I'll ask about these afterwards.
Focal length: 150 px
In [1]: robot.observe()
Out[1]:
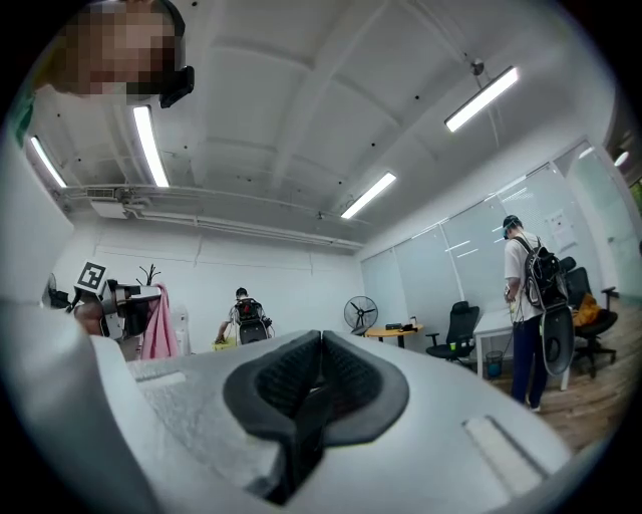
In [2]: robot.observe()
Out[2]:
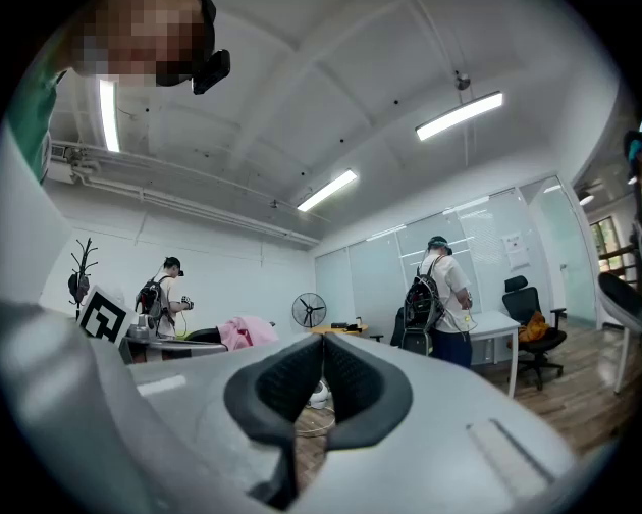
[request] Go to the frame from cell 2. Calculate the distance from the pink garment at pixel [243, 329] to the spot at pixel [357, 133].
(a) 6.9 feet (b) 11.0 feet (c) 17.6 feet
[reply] (b)
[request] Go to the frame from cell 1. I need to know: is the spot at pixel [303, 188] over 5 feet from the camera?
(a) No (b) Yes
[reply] (b)
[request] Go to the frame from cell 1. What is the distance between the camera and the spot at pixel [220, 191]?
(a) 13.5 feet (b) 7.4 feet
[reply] (b)
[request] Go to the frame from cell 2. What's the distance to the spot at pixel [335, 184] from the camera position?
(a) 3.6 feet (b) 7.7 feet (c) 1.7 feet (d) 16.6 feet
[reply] (b)
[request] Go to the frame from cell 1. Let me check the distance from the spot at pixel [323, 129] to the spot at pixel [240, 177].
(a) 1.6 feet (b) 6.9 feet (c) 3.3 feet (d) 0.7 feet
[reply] (b)
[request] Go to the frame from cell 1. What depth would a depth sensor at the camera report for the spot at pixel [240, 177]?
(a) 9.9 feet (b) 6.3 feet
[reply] (a)
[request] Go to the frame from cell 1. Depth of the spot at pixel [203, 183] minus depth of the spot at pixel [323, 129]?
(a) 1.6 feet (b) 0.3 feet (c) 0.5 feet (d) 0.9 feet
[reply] (a)
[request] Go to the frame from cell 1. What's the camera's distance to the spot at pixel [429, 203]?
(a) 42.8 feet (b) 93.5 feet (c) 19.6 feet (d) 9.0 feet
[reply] (d)
